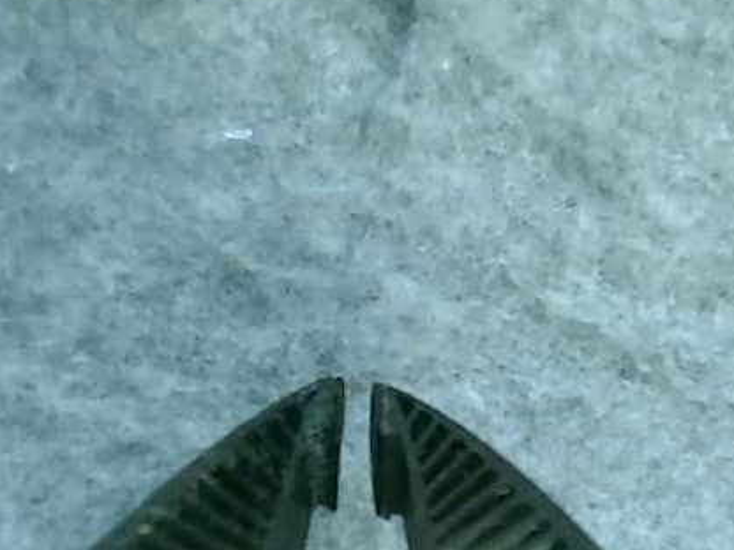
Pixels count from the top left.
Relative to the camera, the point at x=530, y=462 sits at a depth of 5.2 in.
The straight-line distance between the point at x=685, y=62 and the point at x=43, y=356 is 4.7 in.
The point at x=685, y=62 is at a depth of 5.5 in.
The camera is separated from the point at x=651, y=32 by 5.5 in.
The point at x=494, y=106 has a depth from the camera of 5.4 in.
